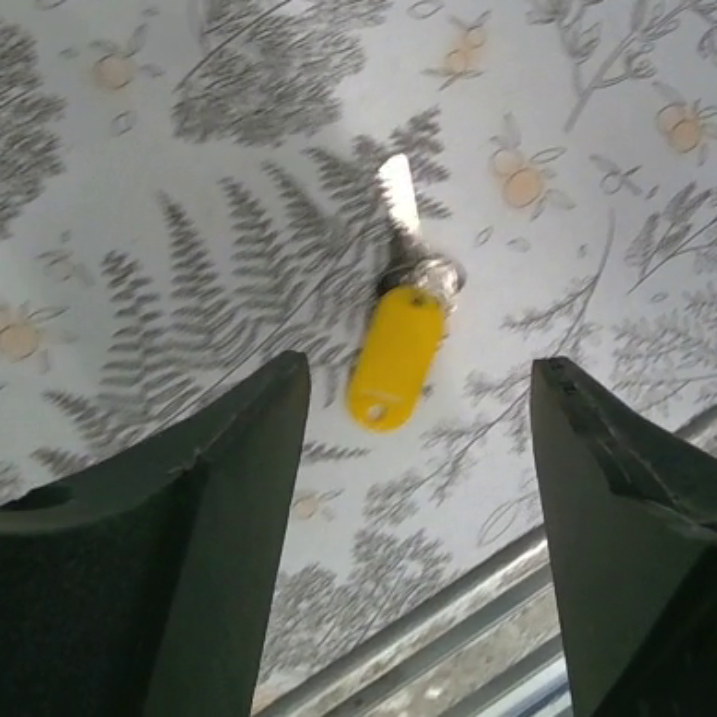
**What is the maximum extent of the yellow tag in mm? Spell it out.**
forty-six millimetres

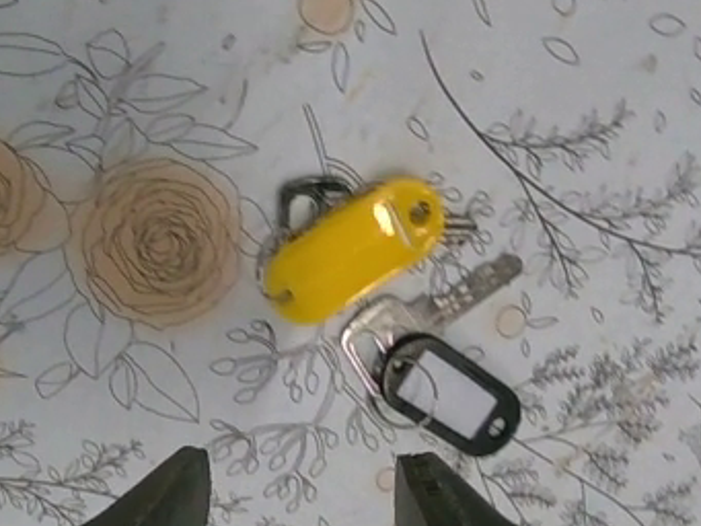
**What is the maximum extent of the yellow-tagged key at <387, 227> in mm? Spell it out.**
forty-eight millimetres

